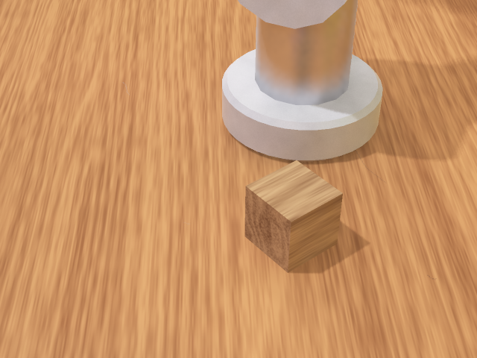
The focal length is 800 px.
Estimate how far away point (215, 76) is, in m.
0.684
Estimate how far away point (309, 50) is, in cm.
55.9
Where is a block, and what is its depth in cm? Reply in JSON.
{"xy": [292, 215], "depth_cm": 48.1}
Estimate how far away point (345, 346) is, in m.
0.458
